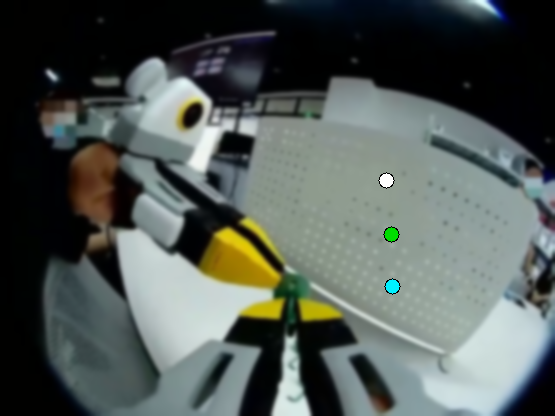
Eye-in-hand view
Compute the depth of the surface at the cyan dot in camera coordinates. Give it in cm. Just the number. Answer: 29.1
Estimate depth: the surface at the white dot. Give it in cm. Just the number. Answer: 28.7
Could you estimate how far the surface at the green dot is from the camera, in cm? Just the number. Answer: 29.0
